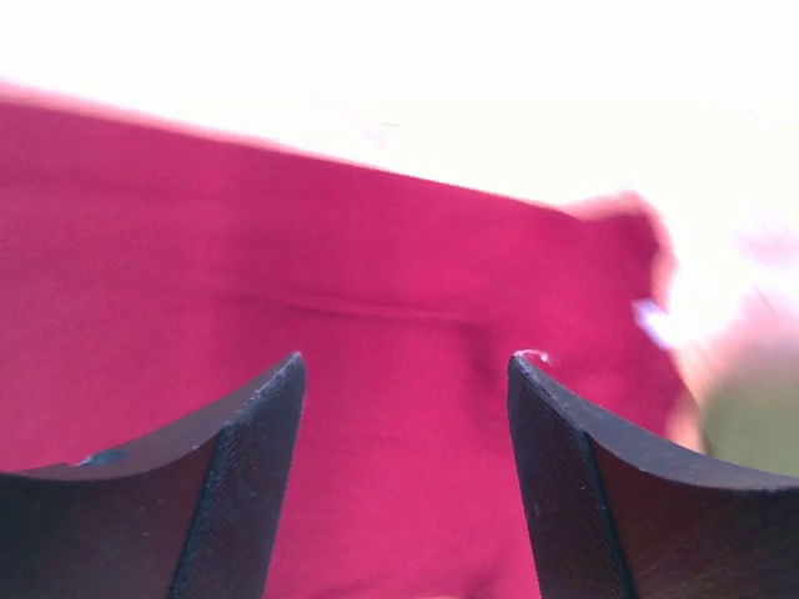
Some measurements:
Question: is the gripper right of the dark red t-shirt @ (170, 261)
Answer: Yep.

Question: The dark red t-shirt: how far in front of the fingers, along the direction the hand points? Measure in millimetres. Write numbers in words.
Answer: One hundred sixty-four millimetres.

